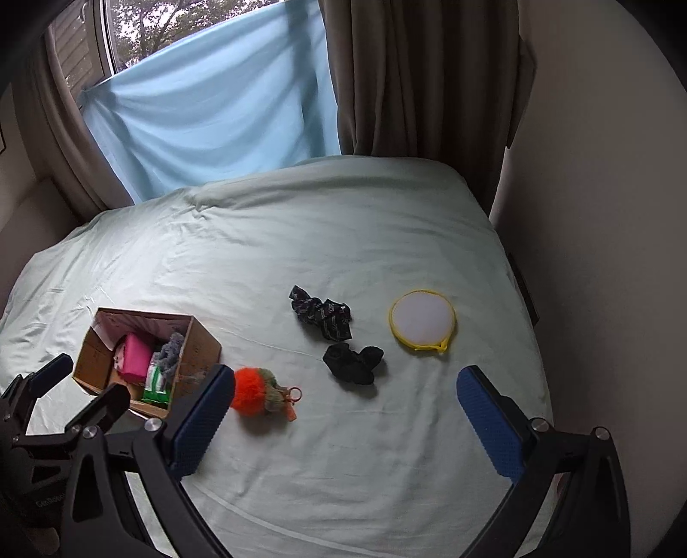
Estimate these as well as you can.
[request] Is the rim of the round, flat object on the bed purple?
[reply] No, its rim is yellow.
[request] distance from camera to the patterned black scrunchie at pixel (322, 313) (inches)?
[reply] 15.2 inches
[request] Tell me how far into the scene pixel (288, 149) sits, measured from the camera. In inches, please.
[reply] 34.7 inches
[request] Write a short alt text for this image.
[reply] Small household items and an open box on a bed beneath a curtained window.
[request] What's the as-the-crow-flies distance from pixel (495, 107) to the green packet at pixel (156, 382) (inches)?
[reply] 41.2 inches
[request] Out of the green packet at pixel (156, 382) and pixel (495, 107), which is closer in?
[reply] the green packet at pixel (156, 382)
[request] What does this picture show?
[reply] A robot gripper reaches over a bed with a pale sheet, on which lie an open box of items, a fluffy keychain, two dark fabric items and a round yellow-rimmed object.
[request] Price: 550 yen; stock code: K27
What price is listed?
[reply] 550 yen
